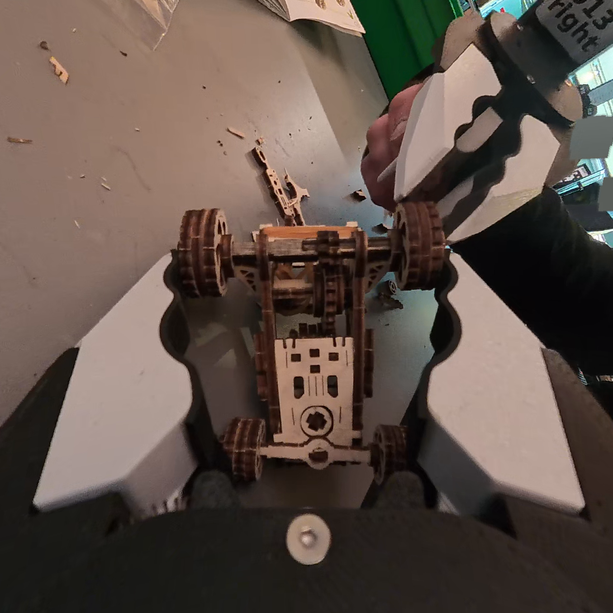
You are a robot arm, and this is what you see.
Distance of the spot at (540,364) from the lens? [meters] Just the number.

0.082

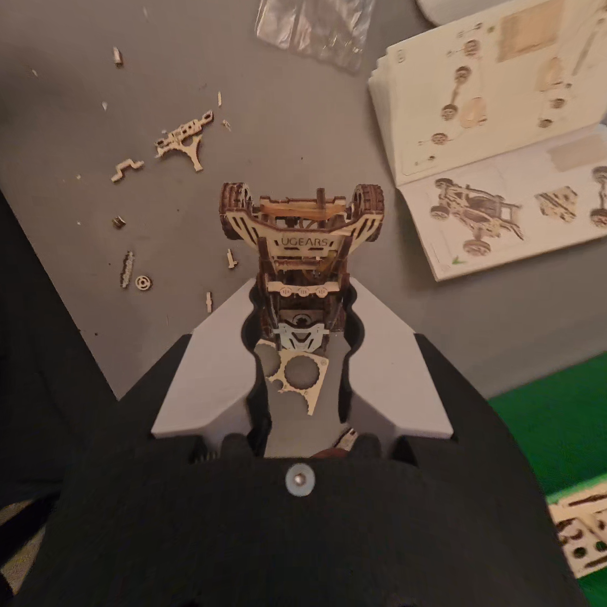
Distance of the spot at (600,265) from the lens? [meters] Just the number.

0.213

